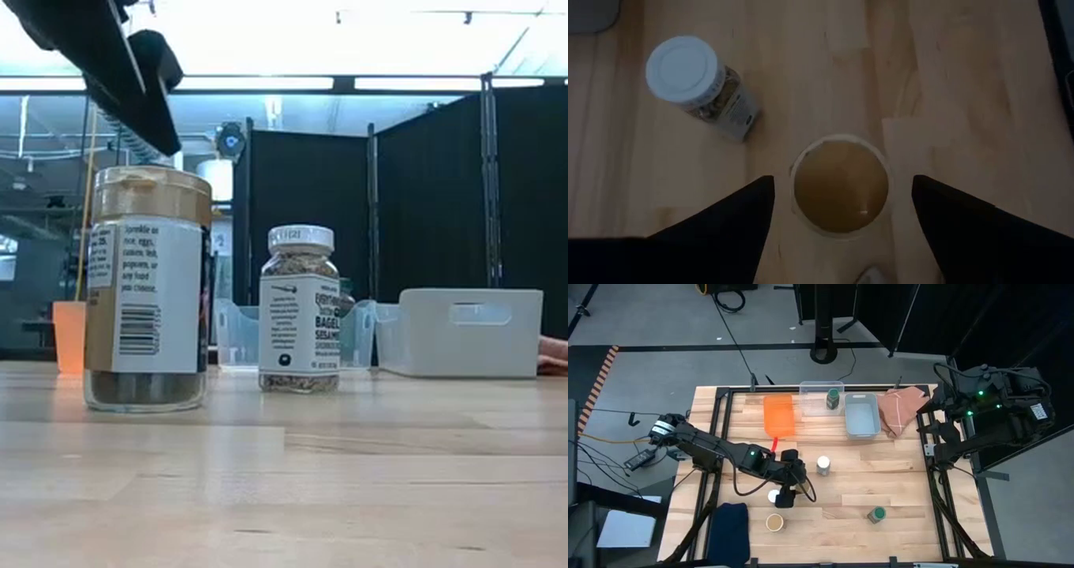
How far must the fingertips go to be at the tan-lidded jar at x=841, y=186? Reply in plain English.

It measures 0.029 m.

